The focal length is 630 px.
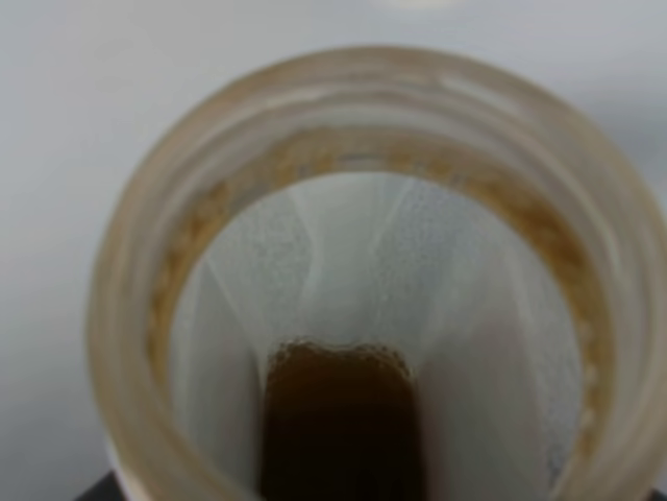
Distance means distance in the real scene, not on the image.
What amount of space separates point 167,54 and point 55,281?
0.106 meters

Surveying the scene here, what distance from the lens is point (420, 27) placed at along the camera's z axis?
0.249 meters

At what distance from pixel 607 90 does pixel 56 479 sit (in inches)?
8.54

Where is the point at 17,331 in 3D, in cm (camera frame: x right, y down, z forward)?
(-10.4, 2.5, 21.1)

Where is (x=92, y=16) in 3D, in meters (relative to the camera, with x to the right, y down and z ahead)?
(-0.106, -0.106, 0.283)

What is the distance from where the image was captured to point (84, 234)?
8.90 inches

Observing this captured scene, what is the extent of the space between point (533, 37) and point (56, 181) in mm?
187

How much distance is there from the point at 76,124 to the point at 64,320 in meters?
0.086

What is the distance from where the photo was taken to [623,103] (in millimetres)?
217

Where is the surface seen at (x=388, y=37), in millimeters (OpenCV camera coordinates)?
(23, -86, 250)

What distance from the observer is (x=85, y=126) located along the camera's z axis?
0.824 feet

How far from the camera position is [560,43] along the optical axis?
234mm

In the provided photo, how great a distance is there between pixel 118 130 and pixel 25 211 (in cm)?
4.6

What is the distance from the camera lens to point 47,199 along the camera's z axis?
9.30 inches

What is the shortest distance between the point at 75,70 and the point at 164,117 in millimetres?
53

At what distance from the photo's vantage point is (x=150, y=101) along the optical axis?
252 mm

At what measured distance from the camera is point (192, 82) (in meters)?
0.254

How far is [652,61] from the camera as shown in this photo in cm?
22.4
